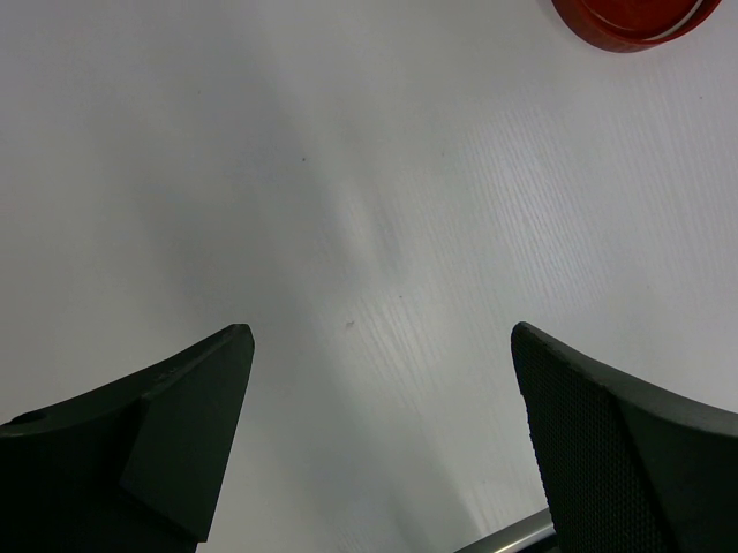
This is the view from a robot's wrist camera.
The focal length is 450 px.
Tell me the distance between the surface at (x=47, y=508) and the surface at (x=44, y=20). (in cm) approx. 28.4 centimetres
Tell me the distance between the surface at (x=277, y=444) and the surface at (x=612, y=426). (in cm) approx. 25.6 centimetres
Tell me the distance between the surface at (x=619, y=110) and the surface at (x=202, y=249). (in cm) approx. 28.1 centimetres
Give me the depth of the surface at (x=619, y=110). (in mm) approx. 290 millimetres
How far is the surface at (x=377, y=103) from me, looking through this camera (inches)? approx. 10.7 inches
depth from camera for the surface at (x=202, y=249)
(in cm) approx. 27.3 centimetres
